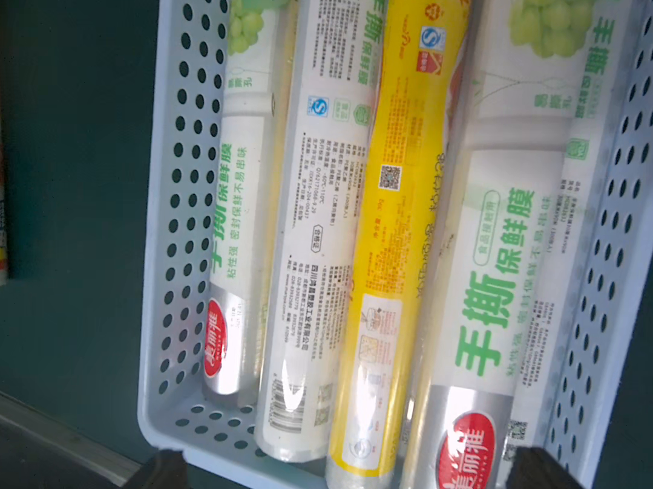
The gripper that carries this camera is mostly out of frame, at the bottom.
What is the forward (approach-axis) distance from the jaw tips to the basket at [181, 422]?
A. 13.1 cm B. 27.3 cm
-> A. 13.1 cm
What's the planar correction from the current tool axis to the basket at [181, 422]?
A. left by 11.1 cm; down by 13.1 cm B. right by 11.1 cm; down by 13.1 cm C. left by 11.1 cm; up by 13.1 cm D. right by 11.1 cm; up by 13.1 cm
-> A. left by 11.1 cm; down by 13.1 cm
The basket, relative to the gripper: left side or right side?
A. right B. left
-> B. left
